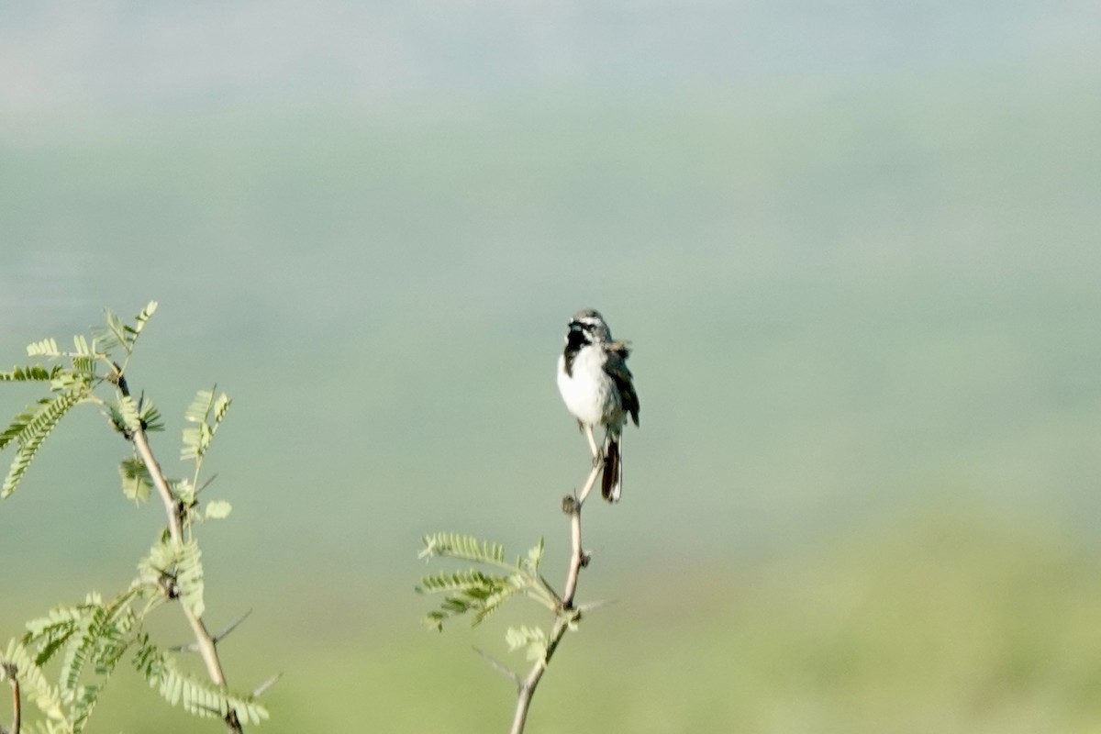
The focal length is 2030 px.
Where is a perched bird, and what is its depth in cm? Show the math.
Location: (598, 390)
Edge pixels: (584, 310), (617, 500)
Span in the image = √((617 − 584)² + (500 − 310)²) = 193 px
True span ≈ 12.5 cm
Distance = focal length × true span ÷ span in the image = 2030 × 12.5 ÷ 193 = 131.5 cm
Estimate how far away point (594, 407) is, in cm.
130.5
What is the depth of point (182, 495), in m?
0.841
